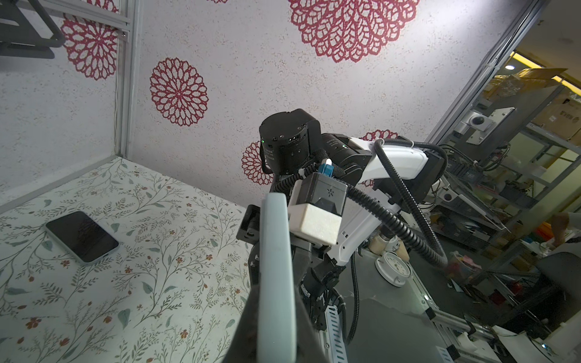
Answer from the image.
If you measured straight from point x=105, y=266 to point x=61, y=74 with a ruler, what would you get? A rough figure will do. Write numbers in words.
Answer:
Forty-seven centimetres
I need to know which of point x=421, y=132 and point x=61, y=74 is farther from the camera.
Answer:
Point x=421, y=132
Say which is more distant from the camera: point x=219, y=292 or point x=452, y=121.
Answer:
Point x=452, y=121
What's the depth to point x=494, y=58? A rough figure will do. Write numbers in words.
Answer:
Fifty-eight centimetres
I'd like to know the distance between point x=494, y=58 and point x=72, y=150. A rough figure will do. Write numbers in words.
Answer:
One hundred twenty-seven centimetres
For the log: distance between point x=421, y=132 and point x=219, y=292? A rough figure will do. Write numbers in words.
Answer:
Seventy-nine centimetres
What depth does the camera see point x=72, y=150 at? A rough figure will do. Write numbers in words.
Answer:
Sixty-two centimetres
I want to know how far point x=105, y=266 is from the camera. A rough figure will do. Write numbers in words.
Answer:
Forty-four centimetres
